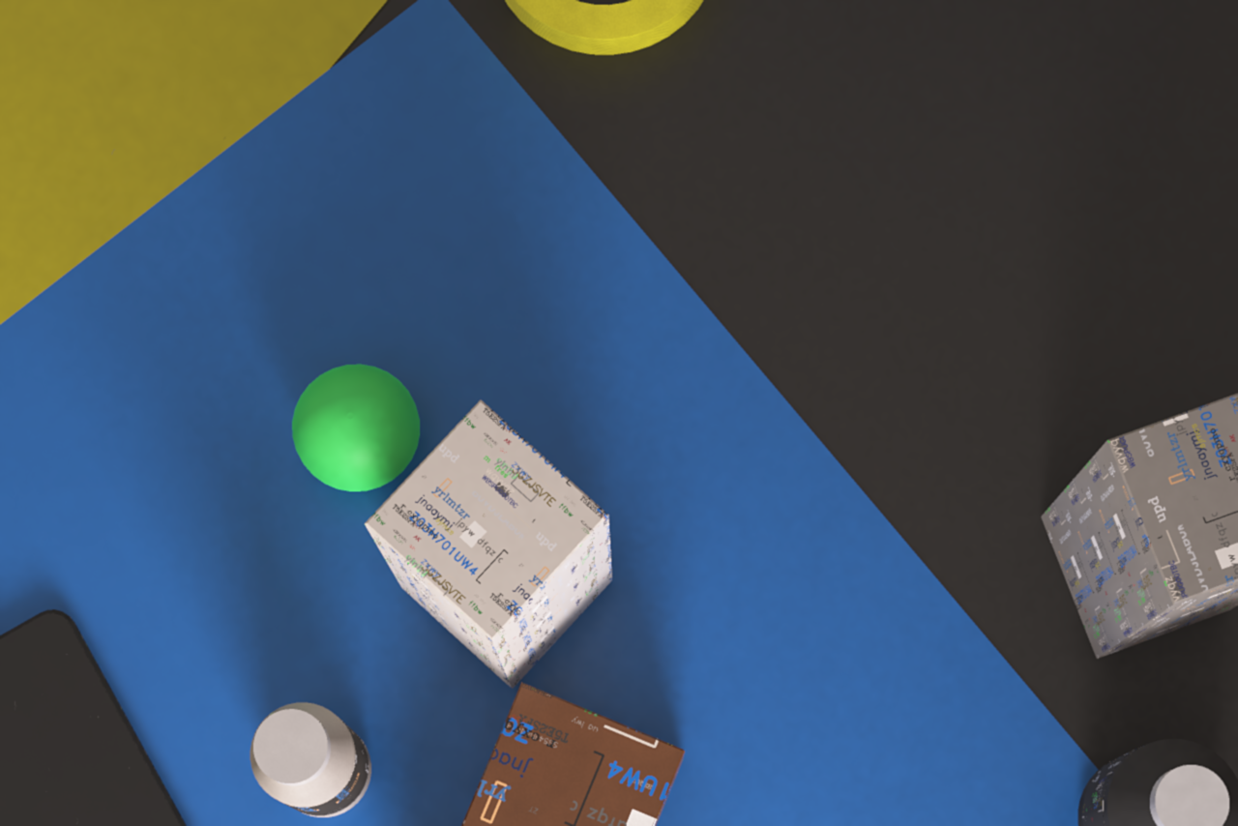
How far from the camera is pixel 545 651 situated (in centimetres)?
133.5

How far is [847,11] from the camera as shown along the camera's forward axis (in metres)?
1.398

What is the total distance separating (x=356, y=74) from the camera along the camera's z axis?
1.393m

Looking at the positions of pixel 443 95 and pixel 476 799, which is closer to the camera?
pixel 476 799

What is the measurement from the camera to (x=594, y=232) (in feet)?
4.523

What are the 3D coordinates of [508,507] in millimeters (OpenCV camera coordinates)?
(-43, 37, 1160)

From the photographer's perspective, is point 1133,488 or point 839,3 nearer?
point 1133,488

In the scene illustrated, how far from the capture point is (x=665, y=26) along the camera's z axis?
1.380 metres

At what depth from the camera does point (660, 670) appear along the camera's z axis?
1.340 metres

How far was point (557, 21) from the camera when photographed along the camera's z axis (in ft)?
4.505

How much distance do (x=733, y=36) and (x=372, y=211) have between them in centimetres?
18.7

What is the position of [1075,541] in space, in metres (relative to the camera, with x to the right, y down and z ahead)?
(0.197, 0.055, 1.295)

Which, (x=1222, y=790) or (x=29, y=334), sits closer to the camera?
(x=1222, y=790)

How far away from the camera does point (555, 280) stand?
137.4 centimetres

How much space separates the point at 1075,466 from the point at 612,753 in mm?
256

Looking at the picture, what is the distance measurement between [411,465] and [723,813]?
0.211m

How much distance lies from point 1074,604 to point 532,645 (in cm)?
25.2

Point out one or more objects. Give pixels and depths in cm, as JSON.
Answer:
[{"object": "bottle", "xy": [310, 760], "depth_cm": 120.3}]
